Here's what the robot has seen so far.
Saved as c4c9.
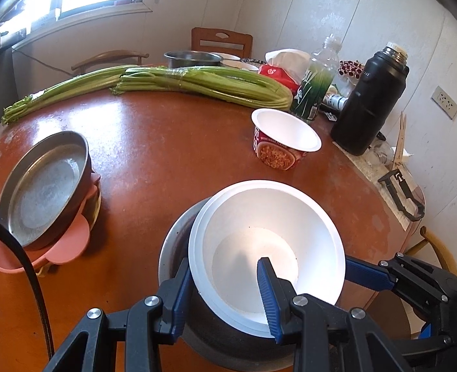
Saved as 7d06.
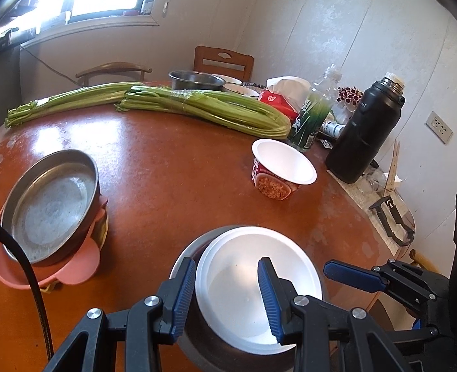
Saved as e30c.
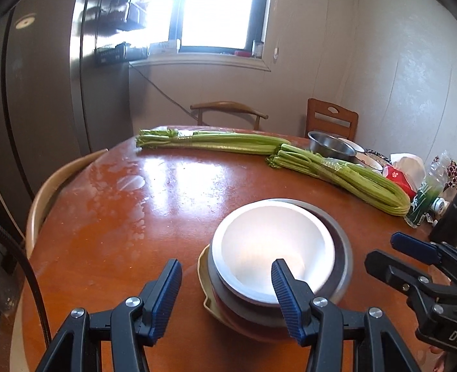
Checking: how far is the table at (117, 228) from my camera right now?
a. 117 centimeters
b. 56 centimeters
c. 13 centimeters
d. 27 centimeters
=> d
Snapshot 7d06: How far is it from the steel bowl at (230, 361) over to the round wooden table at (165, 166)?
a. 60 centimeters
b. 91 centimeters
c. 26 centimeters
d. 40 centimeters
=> c
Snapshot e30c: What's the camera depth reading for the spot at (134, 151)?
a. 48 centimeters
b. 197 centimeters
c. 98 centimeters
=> a
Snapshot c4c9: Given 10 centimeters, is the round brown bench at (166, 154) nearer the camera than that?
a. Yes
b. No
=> b
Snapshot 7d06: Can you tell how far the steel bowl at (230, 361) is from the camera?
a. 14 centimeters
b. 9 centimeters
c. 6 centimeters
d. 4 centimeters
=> b
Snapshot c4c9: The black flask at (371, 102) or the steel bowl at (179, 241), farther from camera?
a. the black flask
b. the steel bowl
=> a
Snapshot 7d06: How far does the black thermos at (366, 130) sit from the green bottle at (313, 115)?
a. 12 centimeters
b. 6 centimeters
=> a
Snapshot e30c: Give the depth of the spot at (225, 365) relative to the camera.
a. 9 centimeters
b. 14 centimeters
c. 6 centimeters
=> b
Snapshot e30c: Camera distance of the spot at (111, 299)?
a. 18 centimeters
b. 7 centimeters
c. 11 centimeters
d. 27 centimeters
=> a
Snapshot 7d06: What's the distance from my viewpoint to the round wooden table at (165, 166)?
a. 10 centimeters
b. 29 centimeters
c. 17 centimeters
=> b
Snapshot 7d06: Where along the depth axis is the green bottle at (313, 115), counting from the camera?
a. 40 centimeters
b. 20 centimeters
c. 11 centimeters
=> a
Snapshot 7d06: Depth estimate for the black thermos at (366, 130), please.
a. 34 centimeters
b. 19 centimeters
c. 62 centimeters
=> a
